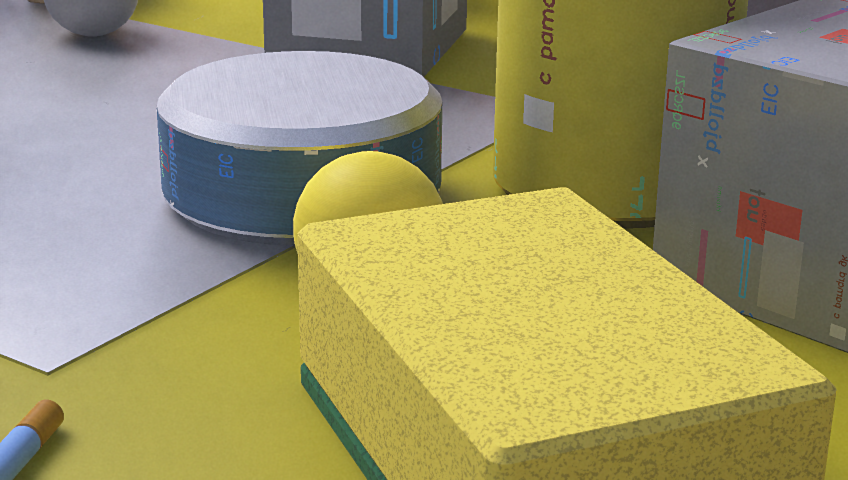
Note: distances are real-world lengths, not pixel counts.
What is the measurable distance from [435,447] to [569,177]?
178 millimetres

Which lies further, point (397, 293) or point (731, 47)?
point (731, 47)

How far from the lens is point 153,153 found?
0.490 meters

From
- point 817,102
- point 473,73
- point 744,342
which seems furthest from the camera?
point 473,73

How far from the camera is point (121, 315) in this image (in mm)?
378

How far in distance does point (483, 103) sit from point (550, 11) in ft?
0.420

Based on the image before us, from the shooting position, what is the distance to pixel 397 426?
28.6 cm

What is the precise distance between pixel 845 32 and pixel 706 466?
6.58 inches

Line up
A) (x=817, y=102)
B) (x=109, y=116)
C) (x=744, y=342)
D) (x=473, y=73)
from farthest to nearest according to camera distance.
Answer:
(x=473, y=73) > (x=109, y=116) > (x=817, y=102) > (x=744, y=342)

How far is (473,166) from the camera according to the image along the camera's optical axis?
1.590ft

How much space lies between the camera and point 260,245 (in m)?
0.421

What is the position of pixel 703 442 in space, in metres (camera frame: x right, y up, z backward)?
(0.049, -0.035, -0.259)

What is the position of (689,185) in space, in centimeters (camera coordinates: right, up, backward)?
(6.9, 1.4, -38.5)

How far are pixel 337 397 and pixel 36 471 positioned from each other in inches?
2.56

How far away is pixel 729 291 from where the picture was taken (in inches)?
15.16

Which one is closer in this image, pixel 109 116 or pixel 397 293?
pixel 397 293

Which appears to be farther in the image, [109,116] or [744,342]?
[109,116]

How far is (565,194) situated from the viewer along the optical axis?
35.1 cm

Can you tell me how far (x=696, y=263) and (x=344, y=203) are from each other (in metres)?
0.096

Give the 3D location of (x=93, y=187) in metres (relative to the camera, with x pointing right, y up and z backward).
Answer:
(-0.103, 0.016, -0.461)

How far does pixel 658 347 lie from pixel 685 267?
11.8cm

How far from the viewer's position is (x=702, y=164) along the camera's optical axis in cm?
38.0

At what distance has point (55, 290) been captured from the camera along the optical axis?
1.285ft
